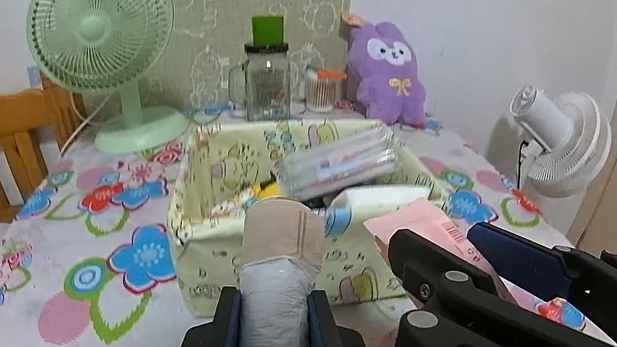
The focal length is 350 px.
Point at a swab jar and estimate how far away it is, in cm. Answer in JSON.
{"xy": [321, 90], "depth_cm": 59.8}
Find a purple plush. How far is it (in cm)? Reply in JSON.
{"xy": [387, 73], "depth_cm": 55.2}
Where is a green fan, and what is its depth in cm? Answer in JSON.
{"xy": [103, 39], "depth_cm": 37.3}
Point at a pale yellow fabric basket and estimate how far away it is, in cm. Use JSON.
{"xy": [204, 265], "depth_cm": 21.8}
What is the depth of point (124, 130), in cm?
54.0
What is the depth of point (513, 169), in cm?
85.7
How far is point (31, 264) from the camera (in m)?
0.306
